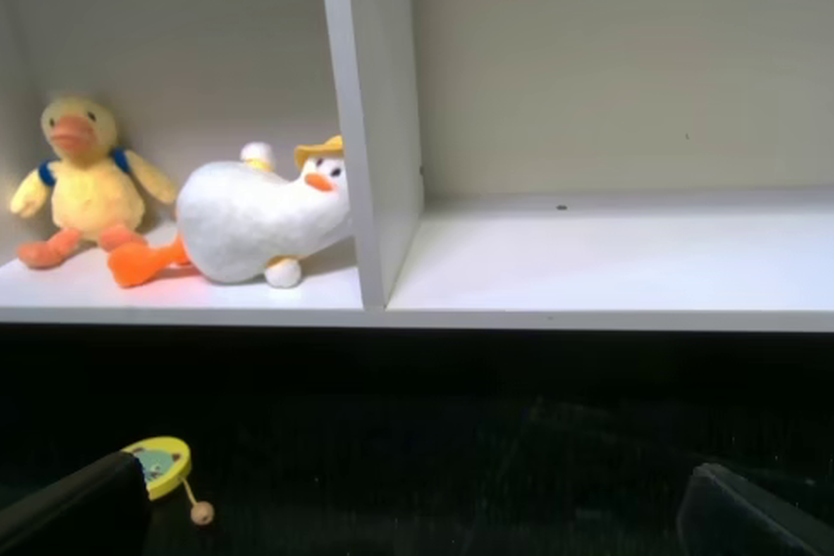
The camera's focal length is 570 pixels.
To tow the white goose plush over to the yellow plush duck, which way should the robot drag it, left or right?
left

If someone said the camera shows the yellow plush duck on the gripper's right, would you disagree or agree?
disagree

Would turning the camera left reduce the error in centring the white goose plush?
yes

